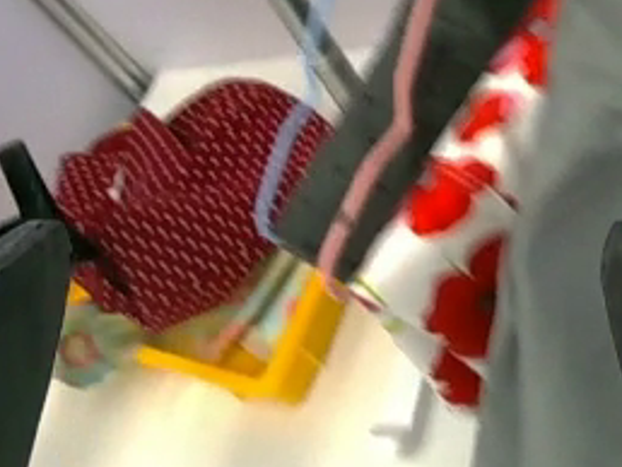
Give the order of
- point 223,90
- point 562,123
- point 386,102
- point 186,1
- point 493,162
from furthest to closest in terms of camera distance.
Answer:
point 186,1
point 223,90
point 386,102
point 493,162
point 562,123

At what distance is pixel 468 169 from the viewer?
388mm

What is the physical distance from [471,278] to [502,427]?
0.062 metres

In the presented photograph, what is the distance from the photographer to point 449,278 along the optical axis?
1.272 feet

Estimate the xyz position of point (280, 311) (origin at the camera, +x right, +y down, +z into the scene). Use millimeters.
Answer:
(-24, 62, 788)

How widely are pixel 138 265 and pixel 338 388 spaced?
202 mm

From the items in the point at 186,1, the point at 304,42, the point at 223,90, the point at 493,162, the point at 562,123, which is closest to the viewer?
the point at 562,123

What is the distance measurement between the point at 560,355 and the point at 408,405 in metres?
0.378

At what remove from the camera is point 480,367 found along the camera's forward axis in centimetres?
40.6

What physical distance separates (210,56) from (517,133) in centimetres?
77.6

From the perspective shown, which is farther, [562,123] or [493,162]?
[493,162]

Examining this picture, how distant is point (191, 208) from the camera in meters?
0.817

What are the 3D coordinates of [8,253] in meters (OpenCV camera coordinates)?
(-0.040, 0.002, 0.127)

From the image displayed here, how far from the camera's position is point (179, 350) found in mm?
827

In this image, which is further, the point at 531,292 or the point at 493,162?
the point at 493,162

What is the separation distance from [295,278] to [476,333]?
403 millimetres

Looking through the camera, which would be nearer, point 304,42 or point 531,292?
point 531,292

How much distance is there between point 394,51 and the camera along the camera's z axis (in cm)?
46.1

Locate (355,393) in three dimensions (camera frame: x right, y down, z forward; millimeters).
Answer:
(36, 125, 772)

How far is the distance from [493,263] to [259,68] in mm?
740

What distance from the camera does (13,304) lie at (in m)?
0.127

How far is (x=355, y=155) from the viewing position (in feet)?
1.482

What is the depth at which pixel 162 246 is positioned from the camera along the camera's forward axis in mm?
819
